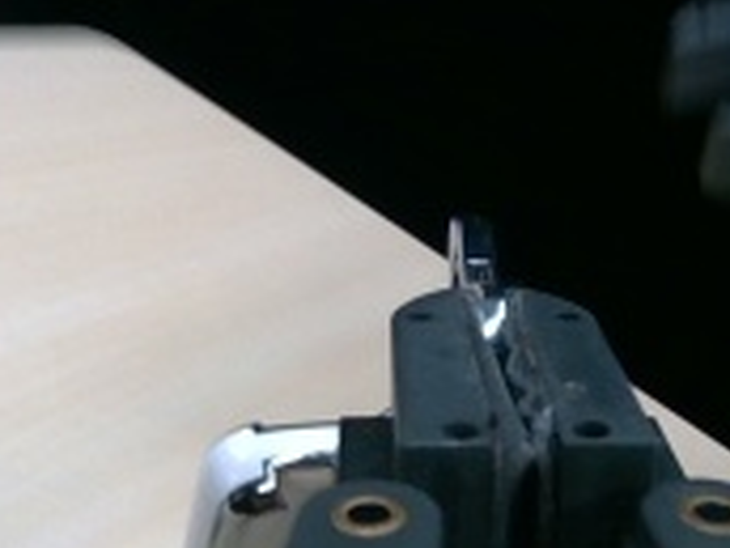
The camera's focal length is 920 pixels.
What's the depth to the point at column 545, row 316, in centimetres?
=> approx. 10.3 centimetres
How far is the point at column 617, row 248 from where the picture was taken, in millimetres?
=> approx. 1031 millimetres
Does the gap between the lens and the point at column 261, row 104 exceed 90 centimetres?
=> yes
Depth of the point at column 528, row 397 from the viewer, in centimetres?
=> approx. 8.7 centimetres
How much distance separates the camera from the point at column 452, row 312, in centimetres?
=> approx. 10.7 centimetres
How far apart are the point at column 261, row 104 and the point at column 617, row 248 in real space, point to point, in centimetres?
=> approx. 49.0 centimetres
